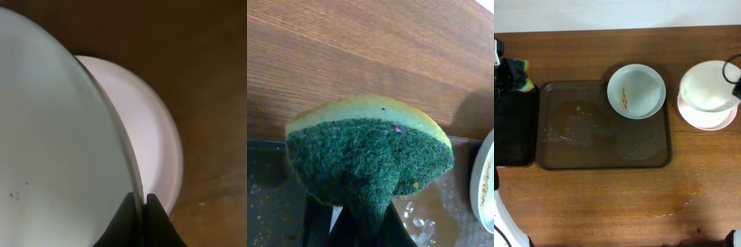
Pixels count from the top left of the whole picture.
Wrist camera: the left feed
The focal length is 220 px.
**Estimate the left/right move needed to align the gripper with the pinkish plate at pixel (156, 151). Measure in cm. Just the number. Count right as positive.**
+1.4

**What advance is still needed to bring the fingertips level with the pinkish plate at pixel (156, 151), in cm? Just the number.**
10.6

